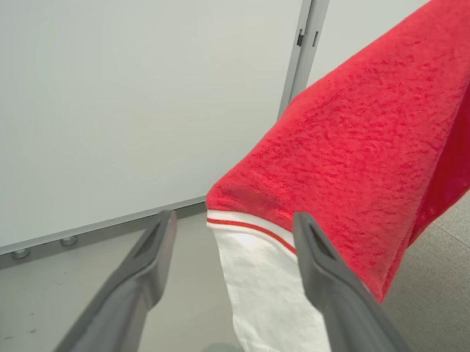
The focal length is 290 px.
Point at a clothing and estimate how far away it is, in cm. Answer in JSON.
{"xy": [388, 137], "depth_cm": 17.5}
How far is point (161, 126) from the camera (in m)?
0.618
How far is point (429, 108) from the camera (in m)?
0.167
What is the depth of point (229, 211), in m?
0.227
